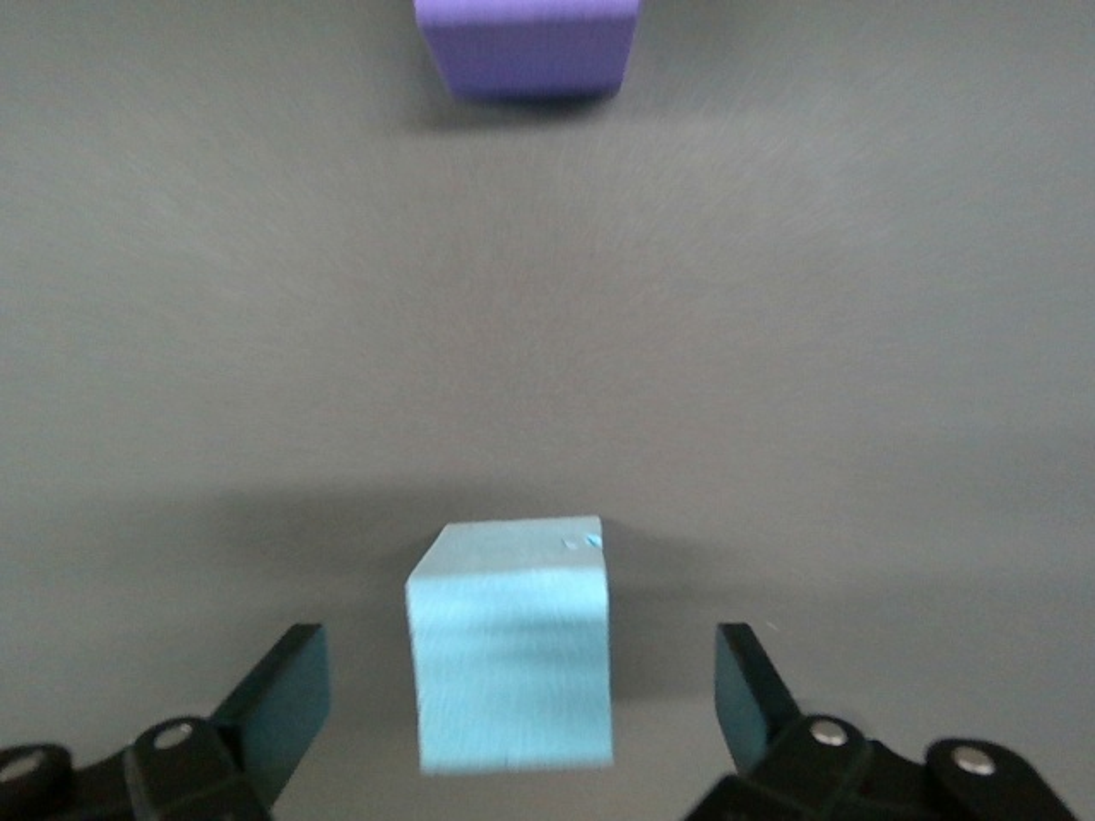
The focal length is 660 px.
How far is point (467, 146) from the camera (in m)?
0.239
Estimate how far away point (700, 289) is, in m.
0.245
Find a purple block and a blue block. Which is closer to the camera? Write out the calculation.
Purple block: pixel (497, 47), depth ≈ 20.0 cm
Blue block: pixel (507, 597), depth ≈ 17.8 cm
Depths: 17.8 < 20.0
Closer to the camera: blue block
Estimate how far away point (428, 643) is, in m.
0.179
